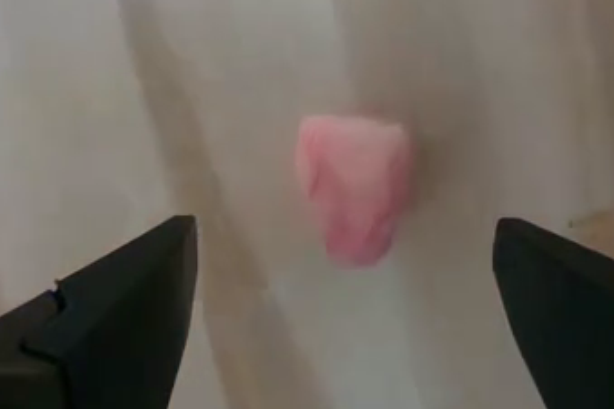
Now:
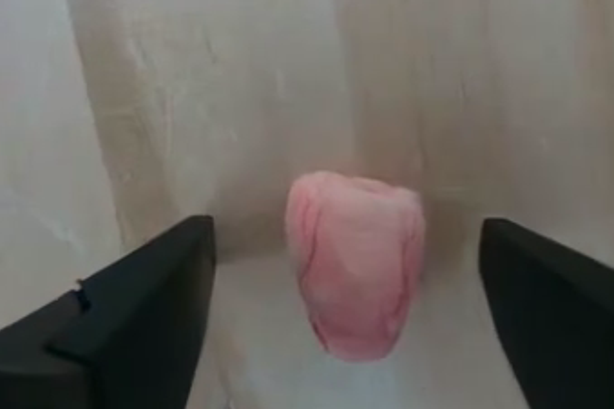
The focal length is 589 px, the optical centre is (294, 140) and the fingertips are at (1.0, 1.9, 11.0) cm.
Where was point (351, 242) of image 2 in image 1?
[347, 171]
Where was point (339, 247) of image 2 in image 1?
[337, 175]
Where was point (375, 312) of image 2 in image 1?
[372, 225]
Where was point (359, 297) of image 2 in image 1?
[357, 214]
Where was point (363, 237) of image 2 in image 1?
[357, 167]
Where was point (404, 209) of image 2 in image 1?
[391, 141]
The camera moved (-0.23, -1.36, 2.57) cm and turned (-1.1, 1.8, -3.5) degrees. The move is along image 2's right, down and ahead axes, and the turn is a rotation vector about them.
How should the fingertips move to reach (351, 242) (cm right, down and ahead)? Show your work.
In image 1: (347, 171)
Lens distortion: small
With the camera's turn undone = (347, 171) rotated by (1.1, -1.8, 3.5) degrees = (327, 162)
Disparity in y = 162 − 242 = -80 px
Pixels from centre = 162 − 140 = 22 px
Depth = (focal length × move down − pixels from centre × move ahead) ÷ disparity = (589 × (-1.36) − 22 × 2.57) ÷ (-80) = (-801.04 − 56.54) ÷ (-80) = -857.58 ÷ (-80) = 10.7 cm
Right of the camera = (x − centre x) × depth ÷ focal length = (351 − 294) × 10.7 ÷ 589 = 1.0 cm
Down from the camera = (y − centre y) × depth ÷ focal length = (242 − 140) × 10.7 ÷ 589 = 1.9 cm
Offset = (right, down, depth) − fingertips = (1.0, 1.9, 10.7) − (1.0, 1.9, 11.0) = (0.0, 0.0, -0.3) cm
Would the fingertips close on that exact spot? yes
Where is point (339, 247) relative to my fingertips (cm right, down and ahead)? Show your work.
In image 1: (337, 175)
Lens distortion: small
With the camera's turn undone = (337, 175) rotated by (1.1, -1.8, 3.5) degrees = (317, 166)
Disparity in y = 166 − 247 = -81 px
Pixels from centre = 166 − 140 = 26 px
Depth = (focal length × move down − pixels from centre × move ahead) ÷ disparity = (589 × (-1.36) − 26 × 2.57) ÷ (-81) = (-801.04 − 66.82) ÷ (-81) = -867.86 ÷ (-81) = 10.7 cm
Right of the camera = (x − centre x) × depth ÷ focal length = (339 − 294) × 10.7 ÷ 589 = 0.8 cm
Down from the camera = (y − centre y) × depth ÷ focal length = (247 − 140) × 10.7 ÷ 589 = 1.9 cm
Offset = (right, down, depth) − fingertips = (0.8, 1.9, 10.7) − (1.0, 1.9, 11.0) = (-0.2, 0.0, -0.3) cm
Would the fingertips close on that exact spot? yes
